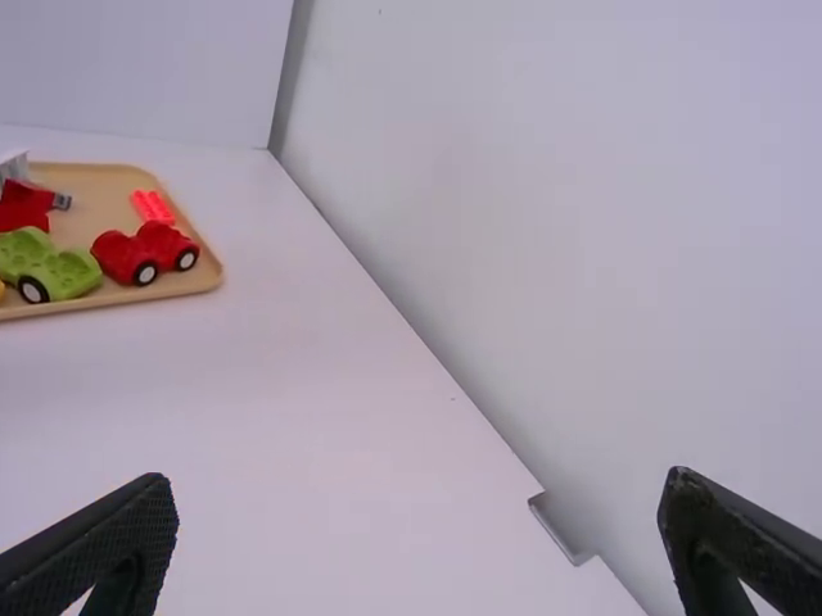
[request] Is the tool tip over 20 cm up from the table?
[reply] Yes
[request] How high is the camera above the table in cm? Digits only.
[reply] 33.7
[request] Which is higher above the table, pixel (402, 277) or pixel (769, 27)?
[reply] pixel (769, 27)
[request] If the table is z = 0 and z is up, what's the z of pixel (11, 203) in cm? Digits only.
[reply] 2.3
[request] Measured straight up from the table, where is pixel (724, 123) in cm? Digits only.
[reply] 32.6
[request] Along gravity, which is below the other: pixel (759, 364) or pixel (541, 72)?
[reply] pixel (759, 364)
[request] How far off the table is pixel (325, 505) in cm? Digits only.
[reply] 0.0
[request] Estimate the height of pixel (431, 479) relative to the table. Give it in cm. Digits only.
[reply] 0.0
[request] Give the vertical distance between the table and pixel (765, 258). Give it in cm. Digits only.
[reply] 26.4
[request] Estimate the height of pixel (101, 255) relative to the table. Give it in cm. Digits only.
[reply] 2.3
